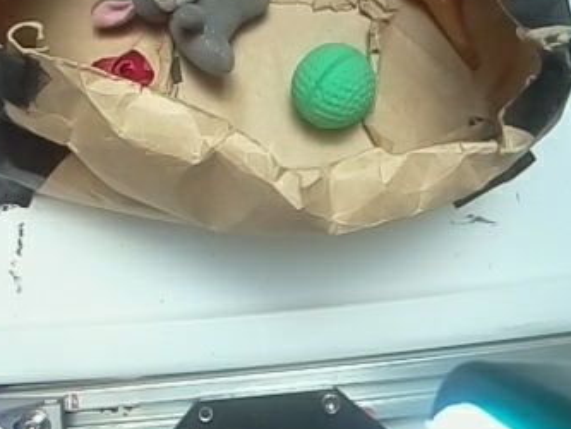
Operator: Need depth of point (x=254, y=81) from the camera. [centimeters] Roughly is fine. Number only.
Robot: 30
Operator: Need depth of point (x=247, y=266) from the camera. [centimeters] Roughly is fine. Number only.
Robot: 29
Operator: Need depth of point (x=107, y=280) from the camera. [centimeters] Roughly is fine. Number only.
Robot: 28
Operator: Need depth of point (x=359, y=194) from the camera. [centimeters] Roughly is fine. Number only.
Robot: 20
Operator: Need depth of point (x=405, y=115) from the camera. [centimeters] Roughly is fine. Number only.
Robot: 30
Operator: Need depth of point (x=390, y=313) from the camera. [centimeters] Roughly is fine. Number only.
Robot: 29
